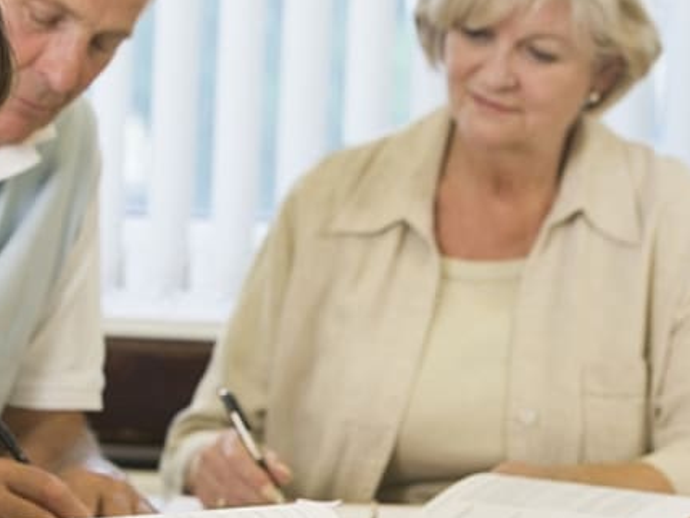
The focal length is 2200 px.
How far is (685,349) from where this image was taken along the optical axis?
284 cm

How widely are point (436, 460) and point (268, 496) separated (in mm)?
572

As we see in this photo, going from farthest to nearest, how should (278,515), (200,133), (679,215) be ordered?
(200,133), (679,215), (278,515)

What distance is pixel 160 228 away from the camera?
11.3 ft

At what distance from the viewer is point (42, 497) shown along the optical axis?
199 cm

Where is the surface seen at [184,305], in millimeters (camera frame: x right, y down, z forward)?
(-250, 73, 3460)

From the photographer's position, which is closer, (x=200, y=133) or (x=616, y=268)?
(x=616, y=268)

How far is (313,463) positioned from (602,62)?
25.9 inches

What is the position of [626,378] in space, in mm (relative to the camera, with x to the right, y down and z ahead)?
(363, 154, 2829)

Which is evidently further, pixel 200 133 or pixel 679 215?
pixel 200 133

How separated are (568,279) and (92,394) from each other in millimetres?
629

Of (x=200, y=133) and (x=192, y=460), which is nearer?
(x=192, y=460)

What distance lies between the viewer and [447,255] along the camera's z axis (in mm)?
2914

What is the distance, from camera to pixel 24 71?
244 centimetres

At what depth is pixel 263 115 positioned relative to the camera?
3.46 meters

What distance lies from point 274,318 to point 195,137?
600 millimetres

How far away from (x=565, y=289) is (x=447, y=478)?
287mm

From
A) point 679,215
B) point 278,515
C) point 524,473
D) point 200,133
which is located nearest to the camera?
point 278,515

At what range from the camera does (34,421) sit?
8.84 feet

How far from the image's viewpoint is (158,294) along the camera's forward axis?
11.4ft

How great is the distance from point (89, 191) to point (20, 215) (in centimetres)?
13

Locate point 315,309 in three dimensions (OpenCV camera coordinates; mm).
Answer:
(-39, 66, 2908)

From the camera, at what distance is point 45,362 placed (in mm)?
2689
